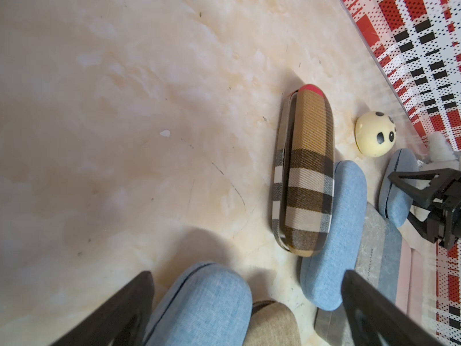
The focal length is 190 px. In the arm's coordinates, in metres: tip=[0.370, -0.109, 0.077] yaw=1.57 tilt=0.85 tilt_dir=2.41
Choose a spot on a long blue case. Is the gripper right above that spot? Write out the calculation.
Long blue case: at (207, 300)
Where the gripper would land: (205, 258)
Error right in the image ≈ -0.004 m
Error up in the image ≈ -0.019 m
Image right, in the arm's axes = (cos(yaw), sin(yaw)) = (cos(1.57), sin(1.57)) = (0.001, 1.000)
Image up, in the arm's axes = (-sin(yaw), cos(yaw)) = (-1.000, 0.001)
Move = error right * image right + error up * image up = -0.004 * (0.001, 1.000) + (-0.019) * (-1.000, 0.001) = (0.019, -0.004) m
New position = tip + move = (0.370, -0.109) + (0.019, -0.004) = (0.389, -0.113) m
Distance to move = sqrt(0.019^2 + (-0.004)^2) = 0.019 m
Lined up (within 0.02 m)? 0.019 < 0.02, so yes
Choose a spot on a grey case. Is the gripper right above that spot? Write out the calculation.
Grey case: at (377, 240)
Where the gripper would land: (205, 258)
Error right in the image ≈ 0.239 m
Error up in the image ≈ -0.016 m (measured parallel to the ground, though from here the point appears above the landing spot)
Image right, in the arm's axes = (cos(yaw), sin(yaw)) = (cos(1.57), sin(1.57)) = (0.001, 1.000)
Image up, in the arm's axes = (-sin(yaw), cos(yaw)) = (-1.000, 0.001)
Move = error right * image right + error up * image up = 0.239 * (0.001, 1.000) + (-0.016) * (-1.000, 0.001) = (0.016, 0.239) m
New position = tip + move = (0.370, -0.109) + (0.016, 0.239) = (0.386, 0.130) m
Distance to move = sqrt(0.016^2 + 0.239^2) = 0.240 m
Lined up (within 0.02 m)? 0.240 >= 0.02, so no
